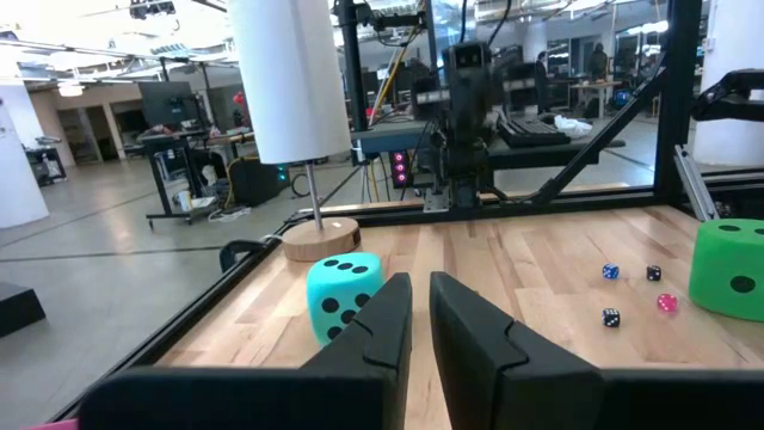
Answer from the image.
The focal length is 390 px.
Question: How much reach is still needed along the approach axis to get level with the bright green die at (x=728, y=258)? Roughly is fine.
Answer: About 24 cm.

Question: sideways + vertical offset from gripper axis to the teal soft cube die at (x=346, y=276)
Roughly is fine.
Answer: Left 5 cm; down 13 cm.

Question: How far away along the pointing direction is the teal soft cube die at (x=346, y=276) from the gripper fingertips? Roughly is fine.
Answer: About 25 cm.

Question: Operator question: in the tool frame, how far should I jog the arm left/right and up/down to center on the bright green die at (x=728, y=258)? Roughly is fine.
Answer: Right 32 cm; down 11 cm.

